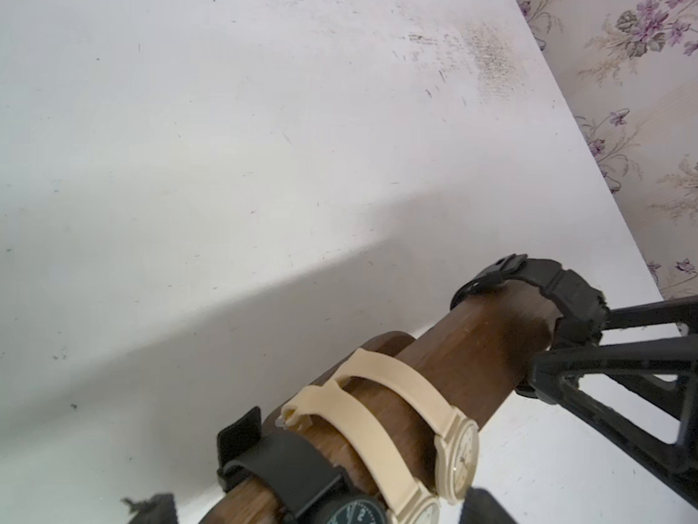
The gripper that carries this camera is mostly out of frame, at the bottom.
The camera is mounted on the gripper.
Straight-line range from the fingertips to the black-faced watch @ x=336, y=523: 1.8 inches.
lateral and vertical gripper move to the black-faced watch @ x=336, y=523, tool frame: Right 0.2 inches, down 1.6 inches.
